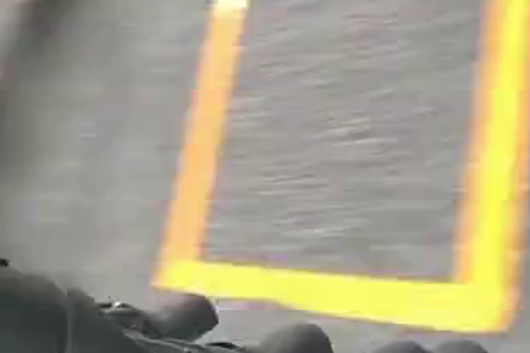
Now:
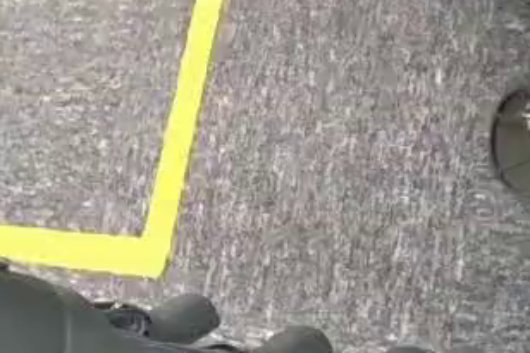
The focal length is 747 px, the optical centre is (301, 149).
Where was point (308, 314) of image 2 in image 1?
out of view
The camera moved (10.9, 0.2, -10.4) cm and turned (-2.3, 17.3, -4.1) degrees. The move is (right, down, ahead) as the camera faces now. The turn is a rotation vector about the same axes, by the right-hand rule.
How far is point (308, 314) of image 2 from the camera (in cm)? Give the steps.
Same point in image 1: out of view, so can't triangulate
Depth by eye: about 84.6 cm
